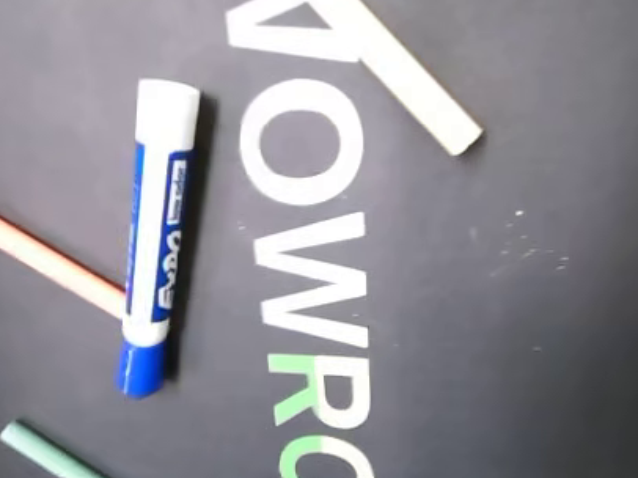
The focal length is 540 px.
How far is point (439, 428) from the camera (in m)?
0.204
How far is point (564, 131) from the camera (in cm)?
15.3
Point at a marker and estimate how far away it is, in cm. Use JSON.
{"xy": [167, 104], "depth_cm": 16.1}
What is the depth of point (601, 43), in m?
0.142
